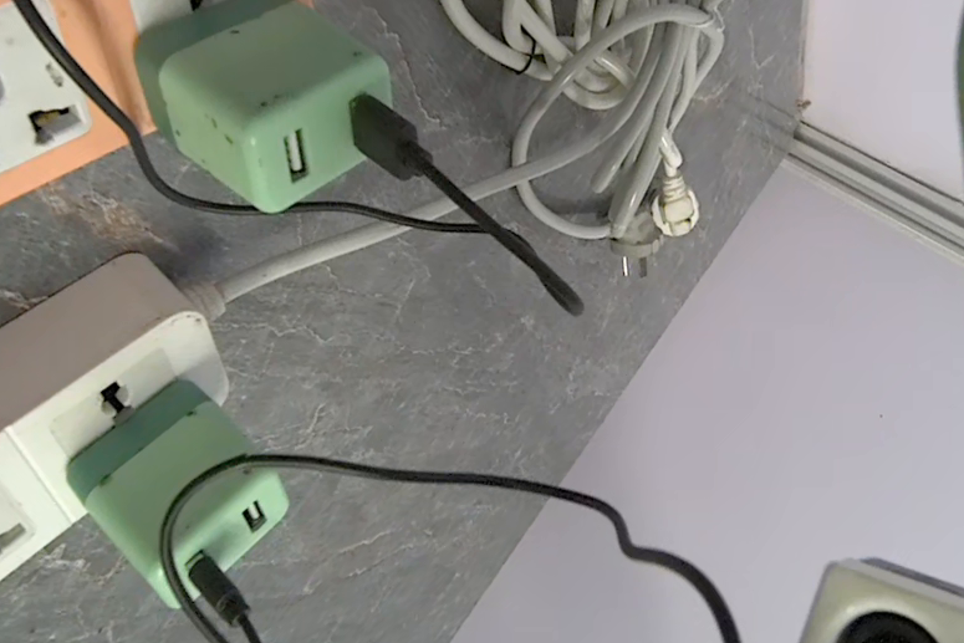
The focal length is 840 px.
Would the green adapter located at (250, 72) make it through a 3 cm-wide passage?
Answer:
Nope
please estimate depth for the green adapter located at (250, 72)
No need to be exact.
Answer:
Estimated at 7 in.
